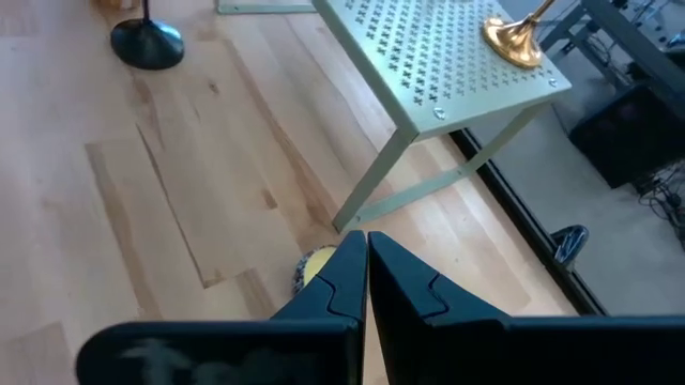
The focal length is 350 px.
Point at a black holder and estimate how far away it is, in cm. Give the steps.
Location: (146, 41)
Edge pixels: (126, 20), (170, 67)
Size in pixels = √((170 − 126)² + (67 − 20)²) = 64 px
True size ≈ 6.2 cm
Distance from the camera = focal length × true size ÷ size in pixels = 350 × 6.2 ÷ 64 = 33.9 cm
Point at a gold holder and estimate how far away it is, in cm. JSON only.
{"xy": [510, 37], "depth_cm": 32.0}
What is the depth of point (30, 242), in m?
0.243
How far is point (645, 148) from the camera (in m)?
2.003
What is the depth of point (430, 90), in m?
0.254
